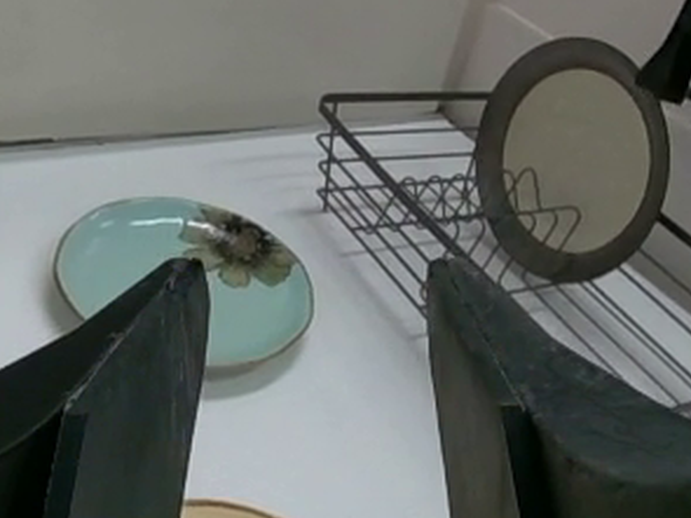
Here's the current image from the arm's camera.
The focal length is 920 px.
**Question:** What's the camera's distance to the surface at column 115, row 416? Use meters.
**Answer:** approximately 0.096 meters

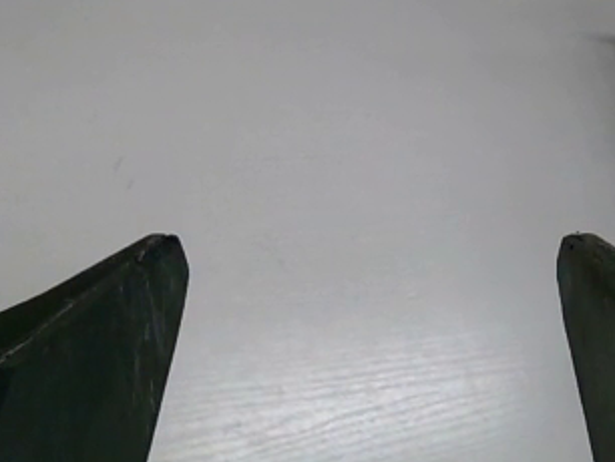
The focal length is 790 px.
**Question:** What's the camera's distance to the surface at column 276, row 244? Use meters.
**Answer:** approximately 0.502 meters

